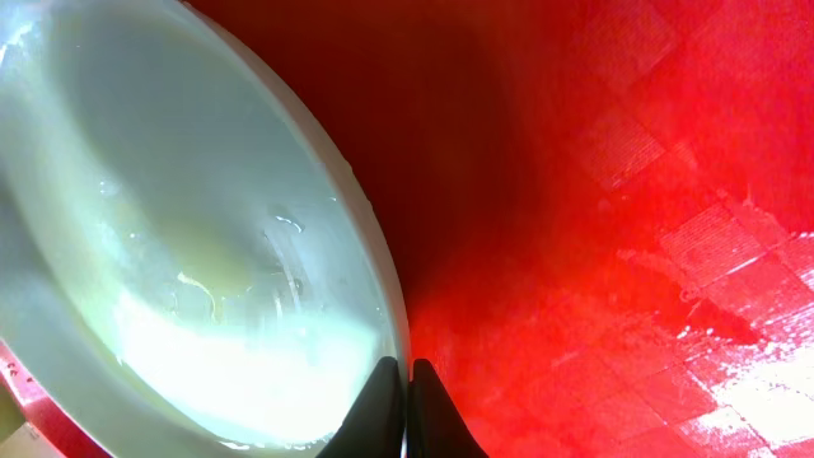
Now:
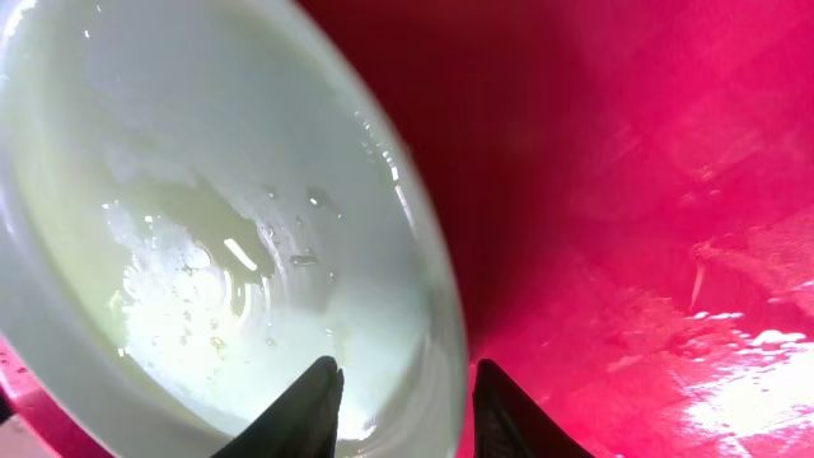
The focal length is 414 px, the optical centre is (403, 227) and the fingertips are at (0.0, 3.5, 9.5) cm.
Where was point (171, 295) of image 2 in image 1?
[157, 304]
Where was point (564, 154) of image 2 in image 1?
[491, 167]
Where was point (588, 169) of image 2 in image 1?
[514, 181]
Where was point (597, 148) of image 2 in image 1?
[519, 161]
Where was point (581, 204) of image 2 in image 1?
[511, 213]
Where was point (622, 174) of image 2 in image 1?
[543, 185]
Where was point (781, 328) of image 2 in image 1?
[696, 323]
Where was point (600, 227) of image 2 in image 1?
[530, 234]
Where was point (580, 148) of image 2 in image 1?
[504, 161]
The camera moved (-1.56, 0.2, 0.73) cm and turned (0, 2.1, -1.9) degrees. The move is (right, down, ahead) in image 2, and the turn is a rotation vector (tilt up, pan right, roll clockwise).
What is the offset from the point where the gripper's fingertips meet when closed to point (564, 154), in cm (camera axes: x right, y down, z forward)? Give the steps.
Match in image 1: (491, 167)
Lens distortion: small
Without the rotation = (491, 167) rotated by (0, -2.1, 1.9) degrees = (477, 170)
Shift in x = 477 − 564 = -87 px
Pixels from centre = 477 − 403 = 74 px
Depth = (focal length × move right − pixels from centre × move ahead) / shift = (414 × (-1.56) − 74 × 0.73) / (-87) = (-645.84 − 54.02) / (-87) = -699.86 / (-87) = 8.0 cm
Right of the camera = (x − centre x) × depth / focal length = (564 − 403) × 8.0 / 414 = 3.1 cm
Down from the camera = (y − centre y) × depth / focal length = (154 − 227) × 8.0 / 414 = -1.4 cm
From the fingertips = (right, down, depth) − fingertips = (3.1, -1.4, 8.0) − (0.0, 3.5, 9.5) = (3.1, -4.9, -1.5) cm
Between the fingers? no
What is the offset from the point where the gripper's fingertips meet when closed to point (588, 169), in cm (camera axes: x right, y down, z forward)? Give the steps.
Match in image 1: (514, 181)
Lens distortion: small
Without the rotation = (514, 181) rotated by (0, -2.1, 1.9) degrees = (499, 185)
Shift in x = 499 − 588 = -89 px
Pixels from centre = 499 − 403 = 96 px
Depth = (focal length × move right − pixels from centre × move ahead) / shift = (414 × (-1.56) − 96 × 0.73) / (-89) = (-645.84 − 70.08) / (-89) = -715.92 / (-89) = 8.0 cm
Right of the camera = (x − centre x) × depth / focal length = (588 − 403) × 8.0 / 414 = 3.6 cm
Down from the camera = (y − centre y) × depth / focal length = (169 − 227) × 8.0 / 414 = -1.1 cm
From the fingertips = (right, down, depth) − fingertips = (3.6, -1.1, 8.0) − (0.0, 3.5, 9.5) = (3.6, -4.6, -1.5) cm
Between the fingers? no
